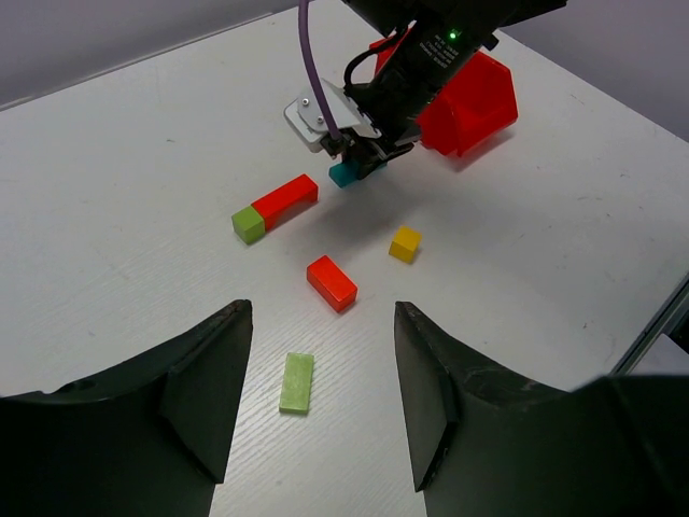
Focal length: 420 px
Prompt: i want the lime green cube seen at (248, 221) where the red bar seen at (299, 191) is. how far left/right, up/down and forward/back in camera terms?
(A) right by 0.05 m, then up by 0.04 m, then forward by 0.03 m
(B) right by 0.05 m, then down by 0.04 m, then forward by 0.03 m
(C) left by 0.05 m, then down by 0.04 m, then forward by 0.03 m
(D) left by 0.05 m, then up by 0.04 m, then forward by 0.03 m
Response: (A) right by 0.05 m, then up by 0.04 m, then forward by 0.03 m

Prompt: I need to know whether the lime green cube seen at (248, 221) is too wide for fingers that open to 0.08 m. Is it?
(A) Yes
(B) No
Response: (B) No

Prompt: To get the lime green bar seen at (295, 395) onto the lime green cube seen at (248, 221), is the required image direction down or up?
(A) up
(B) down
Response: (A) up

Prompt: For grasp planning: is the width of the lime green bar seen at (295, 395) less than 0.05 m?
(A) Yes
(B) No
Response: (A) Yes

